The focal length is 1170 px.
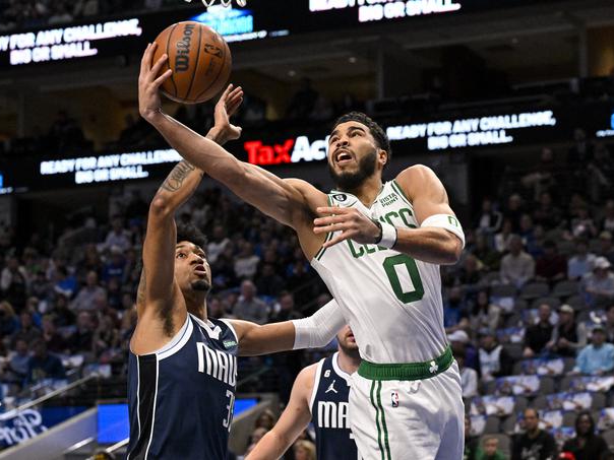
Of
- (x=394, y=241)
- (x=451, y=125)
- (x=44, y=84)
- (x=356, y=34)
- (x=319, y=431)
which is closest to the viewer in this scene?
(x=394, y=241)

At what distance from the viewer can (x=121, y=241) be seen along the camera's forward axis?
70.6 feet

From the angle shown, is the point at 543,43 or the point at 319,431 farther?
the point at 543,43

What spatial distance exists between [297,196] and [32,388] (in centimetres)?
1156

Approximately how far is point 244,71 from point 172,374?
20716mm

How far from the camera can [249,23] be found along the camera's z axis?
1893 cm

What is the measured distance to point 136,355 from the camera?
5.52 metres

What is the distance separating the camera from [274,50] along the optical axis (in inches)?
951

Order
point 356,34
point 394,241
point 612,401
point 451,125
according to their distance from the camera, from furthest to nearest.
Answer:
point 356,34 > point 451,125 > point 612,401 > point 394,241

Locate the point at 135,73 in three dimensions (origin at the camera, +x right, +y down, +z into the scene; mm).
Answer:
(-3844, -3513, 26302)

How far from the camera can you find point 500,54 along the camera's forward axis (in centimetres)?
2459

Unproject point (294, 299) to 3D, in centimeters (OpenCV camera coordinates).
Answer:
(-19, 101, 1714)

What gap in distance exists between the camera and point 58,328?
737 inches

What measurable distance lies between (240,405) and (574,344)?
4115 mm

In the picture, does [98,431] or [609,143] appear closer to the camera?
[98,431]

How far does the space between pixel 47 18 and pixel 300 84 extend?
6.68 metres

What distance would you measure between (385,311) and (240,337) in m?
1.41

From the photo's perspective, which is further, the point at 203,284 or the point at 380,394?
the point at 203,284

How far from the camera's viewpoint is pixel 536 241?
1681cm

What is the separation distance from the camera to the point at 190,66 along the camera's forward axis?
521cm

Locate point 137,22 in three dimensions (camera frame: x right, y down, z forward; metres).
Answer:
(-2.92, -3.57, 20.20)

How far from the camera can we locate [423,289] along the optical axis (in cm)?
485

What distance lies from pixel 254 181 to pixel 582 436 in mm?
7187
